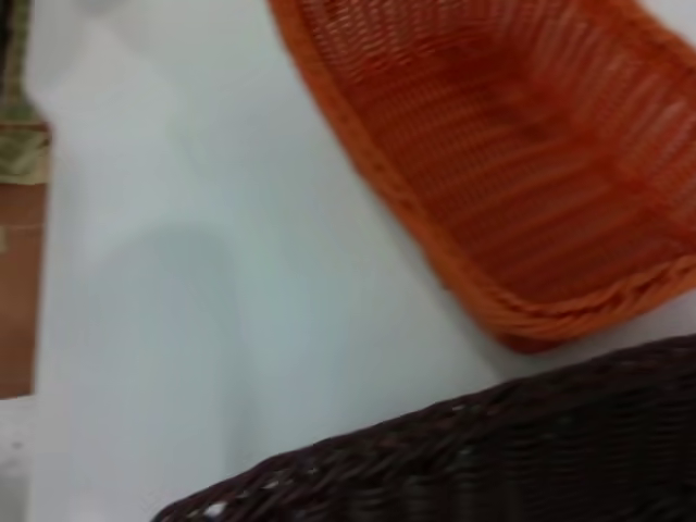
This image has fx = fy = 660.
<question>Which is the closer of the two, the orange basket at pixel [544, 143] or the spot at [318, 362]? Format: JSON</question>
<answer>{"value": "spot at [318, 362]"}</answer>
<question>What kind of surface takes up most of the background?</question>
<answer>A smooth white surface</answer>
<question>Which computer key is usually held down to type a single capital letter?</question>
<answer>The Shift key</answer>
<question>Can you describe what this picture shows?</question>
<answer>A slightly blurry close view shows an empty orange woven basket and part of a dark woven basket on a white surface.</answer>
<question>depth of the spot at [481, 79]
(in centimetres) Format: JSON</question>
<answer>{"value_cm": 45.8}</answer>
